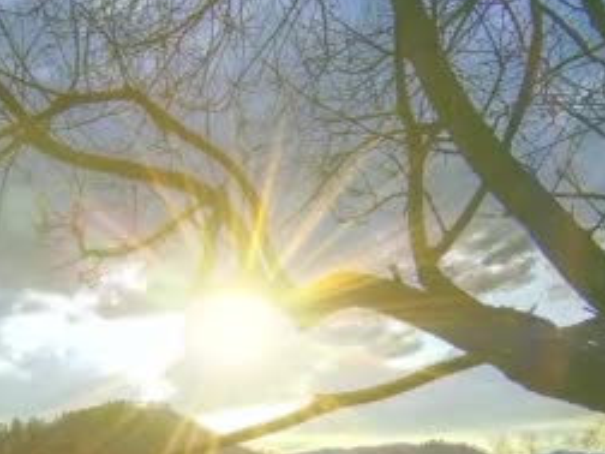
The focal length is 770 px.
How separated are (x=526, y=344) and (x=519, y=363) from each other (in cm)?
8

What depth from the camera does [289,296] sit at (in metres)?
3.39

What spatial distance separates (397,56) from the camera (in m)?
3.48

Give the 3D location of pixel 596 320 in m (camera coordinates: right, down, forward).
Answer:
(0.95, 0.32, 2.82)

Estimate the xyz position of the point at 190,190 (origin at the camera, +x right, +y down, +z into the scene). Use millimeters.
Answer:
(-513, -163, 3480)

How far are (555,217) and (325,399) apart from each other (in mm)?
1125

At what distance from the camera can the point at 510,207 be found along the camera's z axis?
3145 mm

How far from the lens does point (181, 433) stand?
246 centimetres

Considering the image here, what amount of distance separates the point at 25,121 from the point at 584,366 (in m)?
2.16

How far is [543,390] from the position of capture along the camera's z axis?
2.97m

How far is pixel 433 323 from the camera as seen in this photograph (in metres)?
3.10

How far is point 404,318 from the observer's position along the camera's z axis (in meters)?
3.19

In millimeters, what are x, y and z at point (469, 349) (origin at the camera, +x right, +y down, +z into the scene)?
(599, 462, 3034)

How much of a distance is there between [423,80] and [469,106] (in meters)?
0.20

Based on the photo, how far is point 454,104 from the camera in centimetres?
321

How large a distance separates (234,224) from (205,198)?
18 cm

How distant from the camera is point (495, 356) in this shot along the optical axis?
9.72ft

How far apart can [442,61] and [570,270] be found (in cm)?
93
